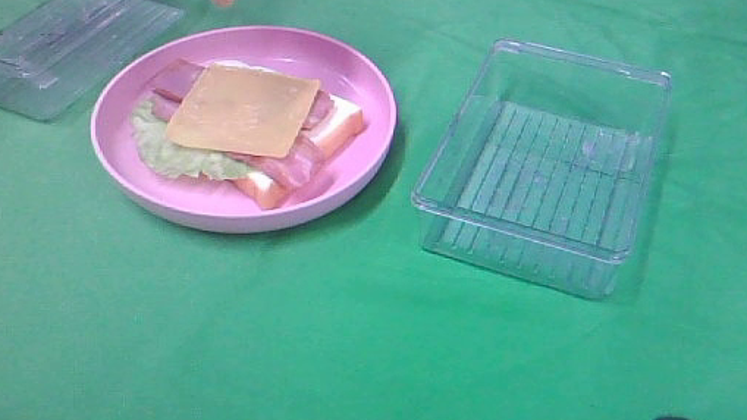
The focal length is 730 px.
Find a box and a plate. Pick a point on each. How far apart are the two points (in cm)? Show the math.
Box: pixel (533, 187), depth: about 51.3 cm
Plate: pixel (200, 203), depth: about 47.9 cm
Offset in the image plane: about 22.4 cm
Depth offset = 51.3 - 47.9 = 3.4 cm
Distance = sqrt(offset in the image plane^2 + depth offset^2) = sqrt(22.4^2 + 3.4^2) = 22.7 cm
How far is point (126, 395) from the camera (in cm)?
39.7
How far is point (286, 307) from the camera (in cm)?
43.8
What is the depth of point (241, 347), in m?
0.419
